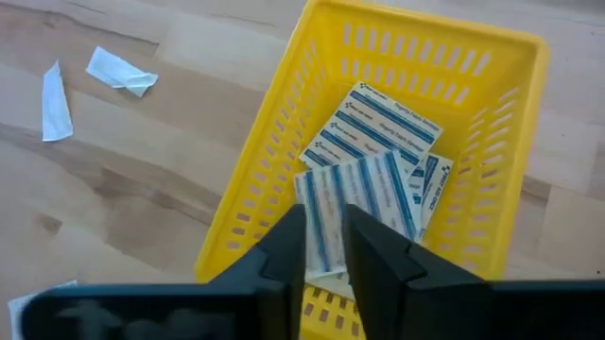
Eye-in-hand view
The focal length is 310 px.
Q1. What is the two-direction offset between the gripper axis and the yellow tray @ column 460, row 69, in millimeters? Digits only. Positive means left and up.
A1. -73, 48

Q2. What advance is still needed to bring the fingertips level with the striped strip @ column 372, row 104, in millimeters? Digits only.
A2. 97

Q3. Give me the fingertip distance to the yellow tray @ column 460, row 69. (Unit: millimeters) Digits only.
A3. 113

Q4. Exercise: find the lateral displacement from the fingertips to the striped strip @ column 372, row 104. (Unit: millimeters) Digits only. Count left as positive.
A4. -33

